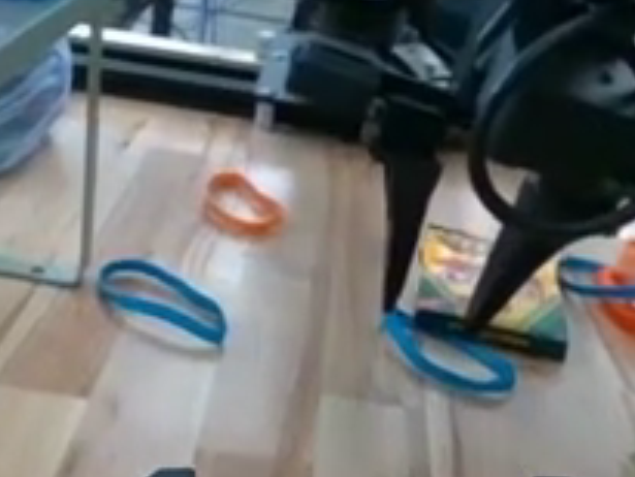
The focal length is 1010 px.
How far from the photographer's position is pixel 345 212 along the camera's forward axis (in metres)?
0.598

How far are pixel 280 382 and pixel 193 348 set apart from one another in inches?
1.67

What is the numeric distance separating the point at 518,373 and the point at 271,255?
14.6 cm

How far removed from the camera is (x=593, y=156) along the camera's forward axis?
35.1 centimetres

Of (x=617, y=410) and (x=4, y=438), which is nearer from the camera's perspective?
(x=4, y=438)

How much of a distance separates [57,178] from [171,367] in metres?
0.198

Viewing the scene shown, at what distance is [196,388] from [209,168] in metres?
0.242

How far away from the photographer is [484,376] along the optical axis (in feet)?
1.477

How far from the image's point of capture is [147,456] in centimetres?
36.3

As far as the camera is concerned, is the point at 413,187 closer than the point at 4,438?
No

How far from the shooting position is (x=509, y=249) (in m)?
0.433

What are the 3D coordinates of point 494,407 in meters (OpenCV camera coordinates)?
(0.076, 0.073, 0.431)

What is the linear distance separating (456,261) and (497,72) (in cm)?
17.0

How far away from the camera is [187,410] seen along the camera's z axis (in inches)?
15.47

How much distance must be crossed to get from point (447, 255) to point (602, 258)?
4.45 inches

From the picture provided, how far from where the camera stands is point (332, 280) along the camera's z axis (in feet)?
1.686

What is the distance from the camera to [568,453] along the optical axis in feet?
1.339

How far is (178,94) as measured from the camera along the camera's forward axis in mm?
737

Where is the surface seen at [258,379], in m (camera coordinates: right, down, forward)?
(-0.025, 0.060, 0.420)

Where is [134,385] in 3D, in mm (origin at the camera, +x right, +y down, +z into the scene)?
(-75, 60, 403)
